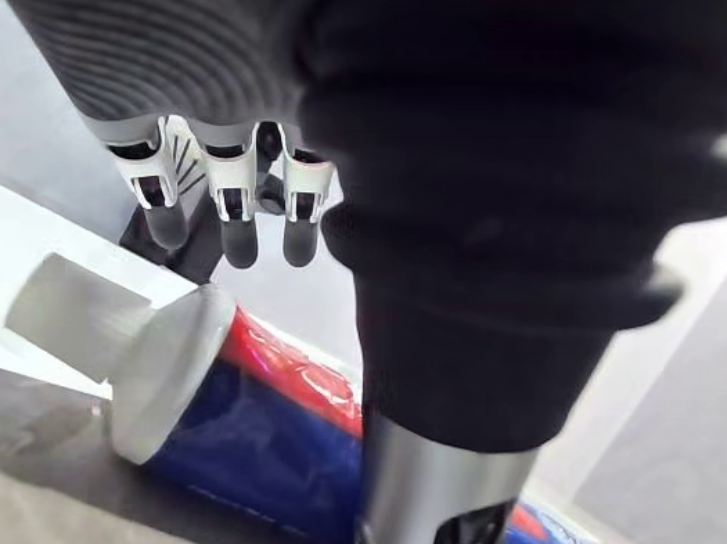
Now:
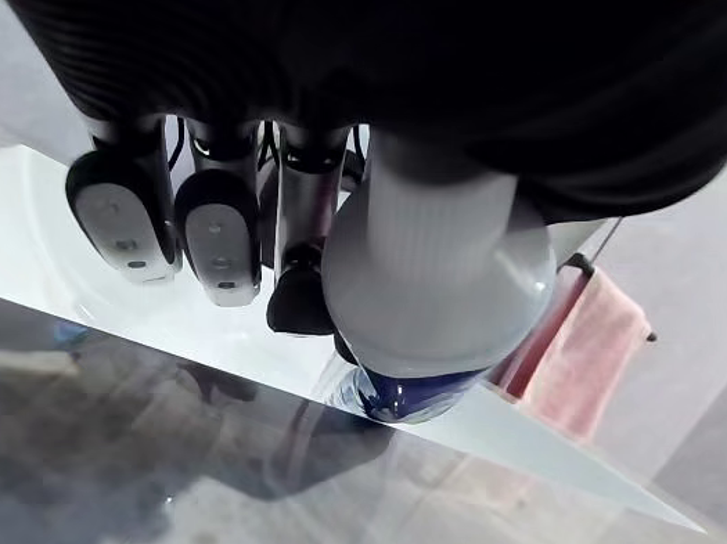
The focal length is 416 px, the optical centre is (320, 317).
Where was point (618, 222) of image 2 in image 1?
hidden
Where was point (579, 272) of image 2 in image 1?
hidden
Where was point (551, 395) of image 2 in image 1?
hidden
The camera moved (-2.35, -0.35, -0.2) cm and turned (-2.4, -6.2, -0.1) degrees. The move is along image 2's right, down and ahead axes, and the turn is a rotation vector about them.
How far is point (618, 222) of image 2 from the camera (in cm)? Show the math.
In image 1: hidden, so can't triangulate
Estimated depth ≈ 79.0 cm
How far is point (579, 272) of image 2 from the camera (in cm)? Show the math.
In image 1: hidden, so can't triangulate
Estimated depth ≈ 70.5 cm
